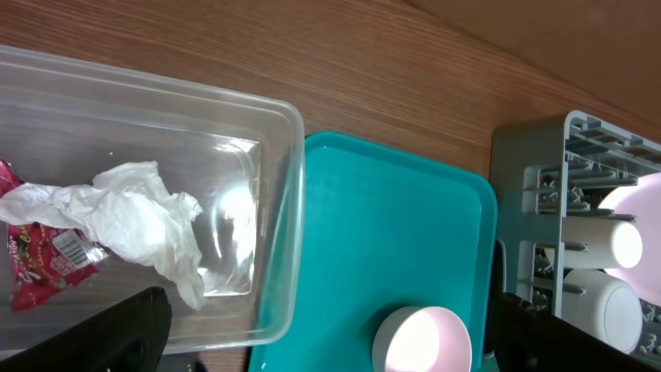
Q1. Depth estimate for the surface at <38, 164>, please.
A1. The surface at <38, 164> sits about 11.1 inches away.

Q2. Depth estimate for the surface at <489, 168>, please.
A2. The surface at <489, 168> sits about 19.2 inches away.

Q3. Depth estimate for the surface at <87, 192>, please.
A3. The surface at <87, 192> sits about 9.9 inches away.

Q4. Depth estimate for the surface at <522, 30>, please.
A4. The surface at <522, 30> sits about 18.3 inches away.

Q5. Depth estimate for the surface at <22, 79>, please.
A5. The surface at <22, 79> sits about 10.2 inches away.

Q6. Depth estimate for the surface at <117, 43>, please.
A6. The surface at <117, 43> sits about 12.4 inches away.

